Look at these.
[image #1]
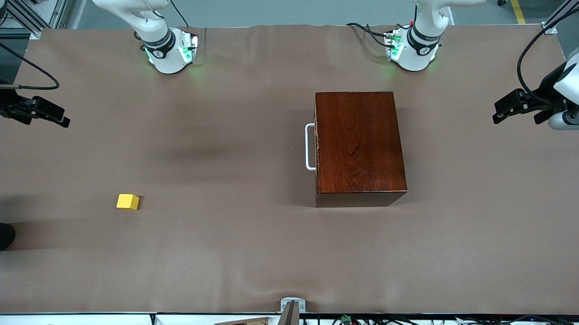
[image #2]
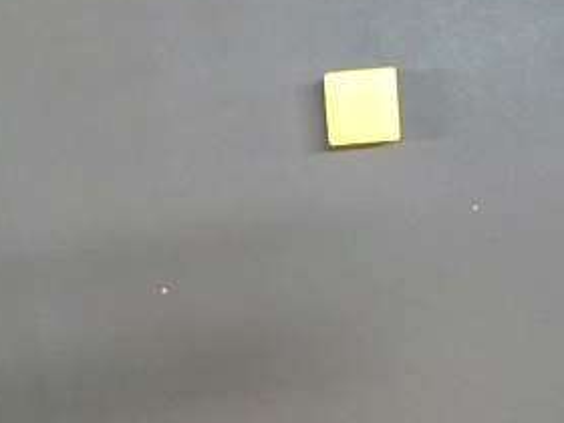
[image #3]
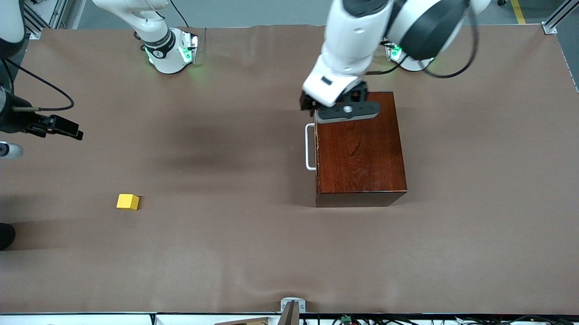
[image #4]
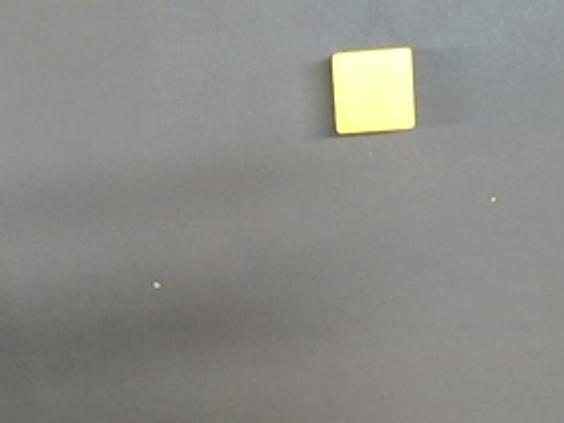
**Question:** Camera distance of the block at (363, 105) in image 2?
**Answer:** approx. 53 cm

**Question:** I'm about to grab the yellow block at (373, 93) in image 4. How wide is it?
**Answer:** approx. 5 cm

